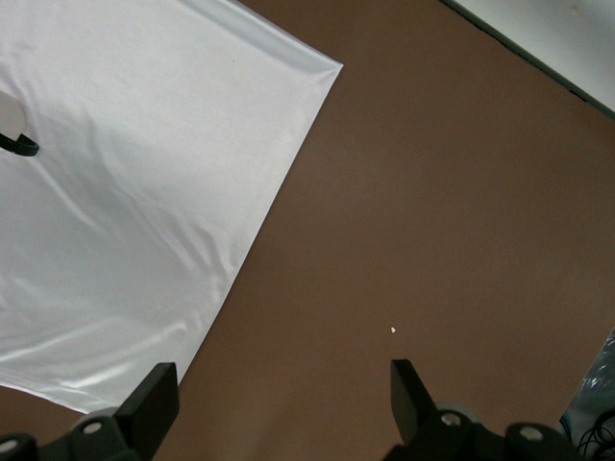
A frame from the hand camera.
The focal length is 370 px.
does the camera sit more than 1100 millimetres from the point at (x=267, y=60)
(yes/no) No
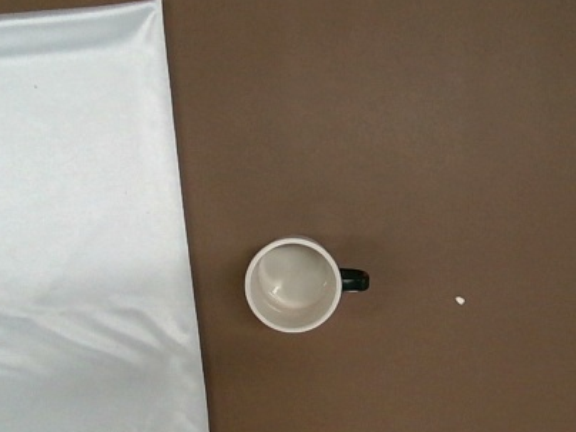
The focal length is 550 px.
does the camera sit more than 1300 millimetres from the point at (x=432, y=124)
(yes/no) No
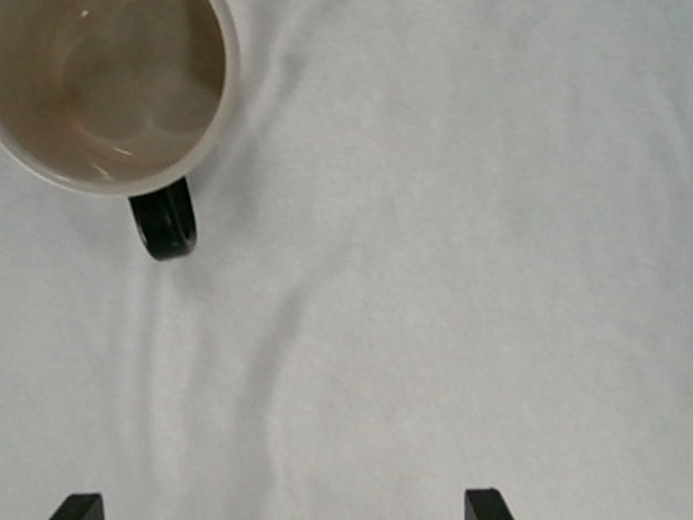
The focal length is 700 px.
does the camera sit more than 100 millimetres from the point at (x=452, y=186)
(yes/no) Yes
